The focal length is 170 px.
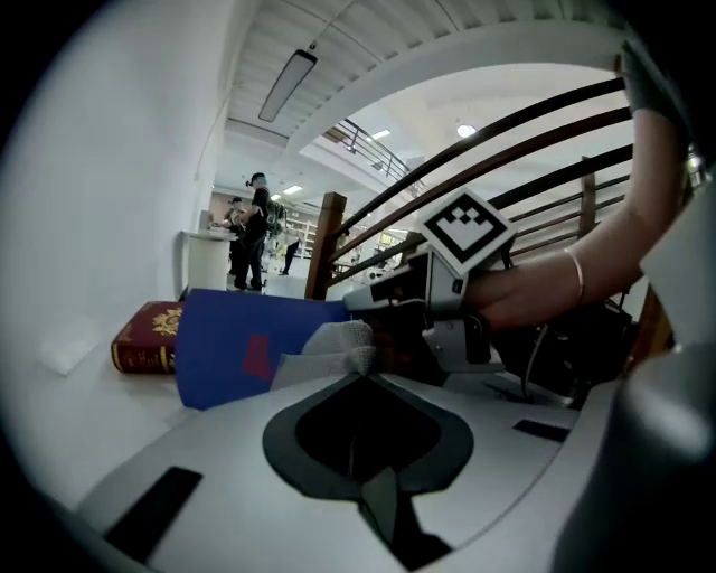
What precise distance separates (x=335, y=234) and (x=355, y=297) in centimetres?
124.3

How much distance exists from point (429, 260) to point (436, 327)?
59mm

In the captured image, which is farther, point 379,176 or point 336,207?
point 379,176

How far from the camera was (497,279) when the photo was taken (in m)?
0.115

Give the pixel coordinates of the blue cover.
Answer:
[241, 346]

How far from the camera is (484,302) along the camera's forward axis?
0.120 meters

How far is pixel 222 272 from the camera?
1.377 meters

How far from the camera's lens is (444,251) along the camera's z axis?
122 millimetres

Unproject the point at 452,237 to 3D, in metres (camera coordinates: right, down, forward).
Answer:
(0.072, -0.040, 0.122)

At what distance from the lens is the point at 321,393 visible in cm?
7.6

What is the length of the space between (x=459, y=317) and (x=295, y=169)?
185.39 inches

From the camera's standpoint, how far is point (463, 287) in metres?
0.114

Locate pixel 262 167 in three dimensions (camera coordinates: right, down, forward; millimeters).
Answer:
(-2519, -3094, 3390)

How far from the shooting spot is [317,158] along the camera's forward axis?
2.745 m

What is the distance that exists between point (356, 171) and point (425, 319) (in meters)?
4.153

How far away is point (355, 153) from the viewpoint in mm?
3454

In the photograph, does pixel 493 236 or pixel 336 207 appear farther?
pixel 336 207

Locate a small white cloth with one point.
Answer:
(337, 348)

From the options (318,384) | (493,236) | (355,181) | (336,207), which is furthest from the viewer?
(355,181)
